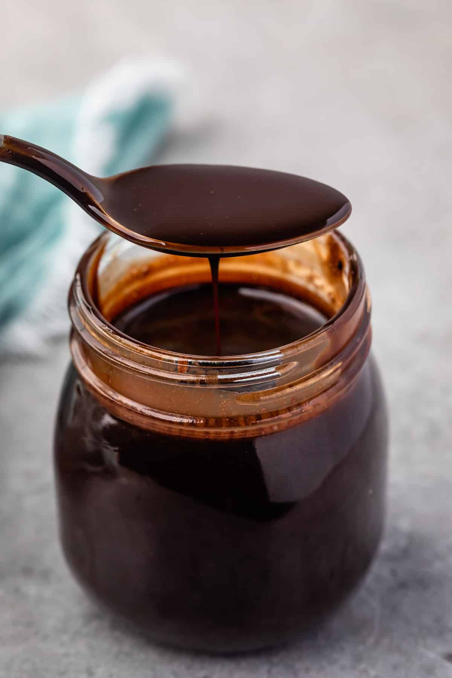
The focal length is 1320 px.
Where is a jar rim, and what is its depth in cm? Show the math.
Position in the image: (223, 377)
Endpoints: (77, 371), (368, 350)
Size in the image = √((368 - 77)² + (371 - 350)²) = 292 px
Actual size ≈ 6.5 cm
Distance from the camera = focal length · actual size / size in the image = 1320 · 6.5 / 292 = 29.4 cm
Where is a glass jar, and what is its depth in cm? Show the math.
Position in the image: (221, 453)
Endpoints: (217, 649), (224, 260)
Size in the image = √((224 - 217)² + (649 - 260)²) = 389 px
Actual size ≈ 9.0 cm
Distance from the camera = focal length · actual size / size in the image = 1320 · 9.0 / 389 = 30.5 cm
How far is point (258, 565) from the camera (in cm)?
30.3
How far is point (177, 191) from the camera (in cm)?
30.3
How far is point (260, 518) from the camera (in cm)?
29.7
